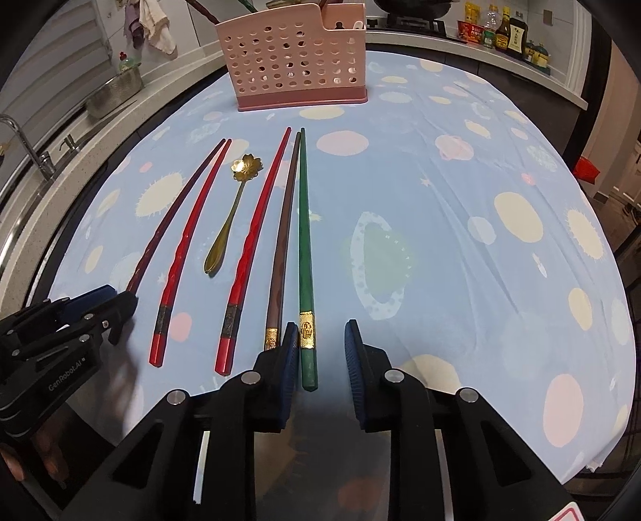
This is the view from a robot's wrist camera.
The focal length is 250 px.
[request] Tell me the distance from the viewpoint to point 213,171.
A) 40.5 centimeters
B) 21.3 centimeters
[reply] B
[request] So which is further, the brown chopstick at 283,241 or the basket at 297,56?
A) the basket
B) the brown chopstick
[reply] A
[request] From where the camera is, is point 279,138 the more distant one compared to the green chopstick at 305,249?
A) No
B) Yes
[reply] B
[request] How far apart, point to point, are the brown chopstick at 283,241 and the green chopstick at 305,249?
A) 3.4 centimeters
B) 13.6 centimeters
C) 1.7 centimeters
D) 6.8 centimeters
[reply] C
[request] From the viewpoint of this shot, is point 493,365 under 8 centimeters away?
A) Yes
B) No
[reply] B
